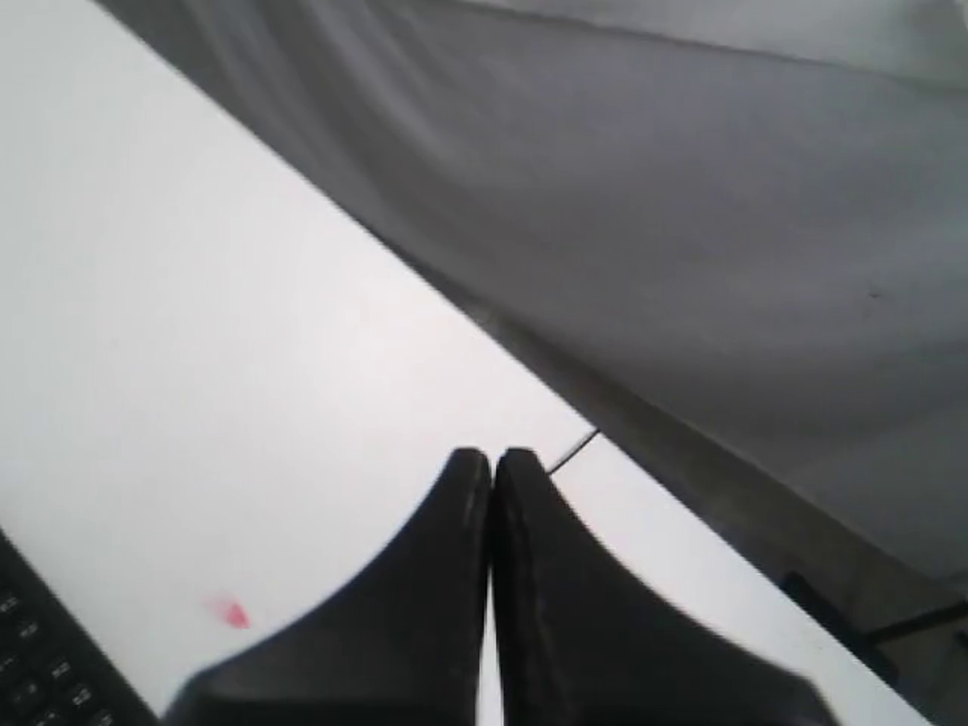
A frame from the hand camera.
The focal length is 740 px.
how far is the hand from the keyboard at [58, 681] at the finger tips
(in cm)
39.5 centimetres.
